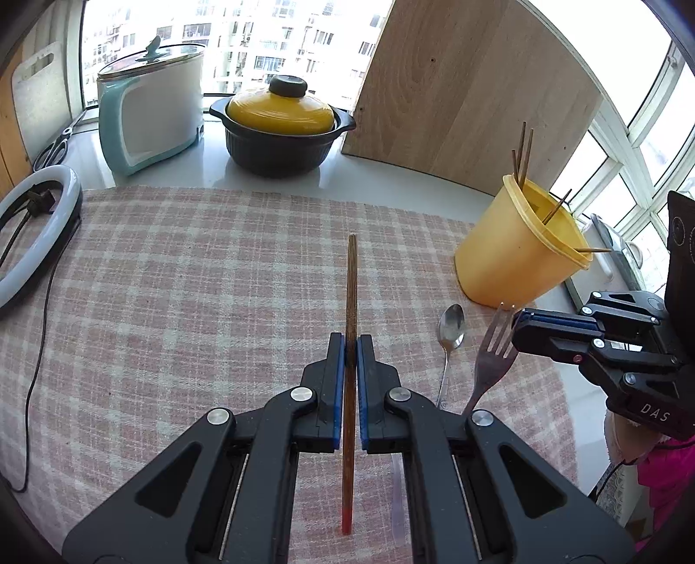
Depth reading at point <414, 357>? Tell me briefly.
Point <414, 357> appears at a camera distance of 9.7 in.
Say whether point <440, 243> is located less than 22 in from the camera that shot this. Return a boolean.
true
Depth estimate for point <393, 253>, please. Tell me briefly.
The z-distance from the camera to point <393, 253> is 12.4 in.
